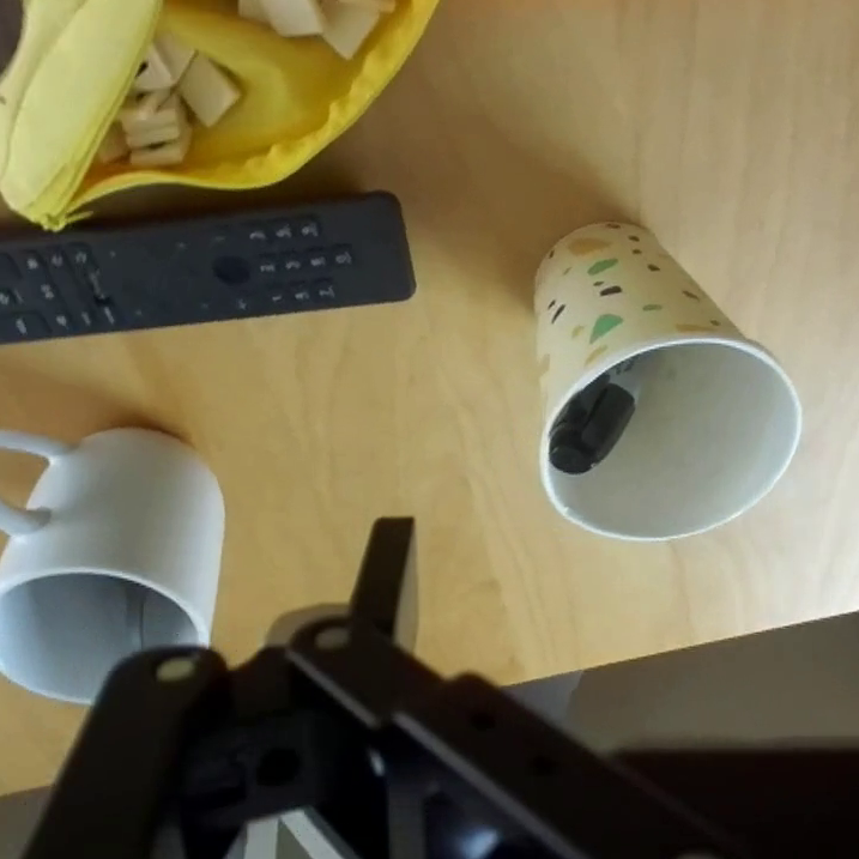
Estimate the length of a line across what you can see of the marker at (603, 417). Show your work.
Actual size ≈ 1.9 cm
Opposite edges: (572, 399), (625, 430)
Apparent size = √((625 - 572)² + (430 - 399)²) = 61 px
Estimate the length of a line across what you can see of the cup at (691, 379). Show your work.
Actual size ≈ 7.9 cm
Opposite edges: (541, 383), (789, 377)
Apparent size = √((789 - 541)² + (383 - 377)²) = 248 px
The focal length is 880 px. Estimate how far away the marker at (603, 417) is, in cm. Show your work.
Depth = focal length · actual size / apparent size = 880 · 1.9 / 61 = 27.4 cm
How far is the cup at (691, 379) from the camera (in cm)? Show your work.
Depth = focal length · actual size / apparent size = 880 · 7.9 / 248 = 28.0 cm
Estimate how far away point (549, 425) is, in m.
0.273
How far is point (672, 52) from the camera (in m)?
0.318
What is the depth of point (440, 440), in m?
0.414
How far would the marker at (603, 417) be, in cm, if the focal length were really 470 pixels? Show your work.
Depth = focal length · actual size / apparent size = 470 · 1.9 / 61 = 14.6 cm
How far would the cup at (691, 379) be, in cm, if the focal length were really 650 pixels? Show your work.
Depth = focal length · actual size / apparent size = 650 · 7.9 / 248 = 20.7 cm
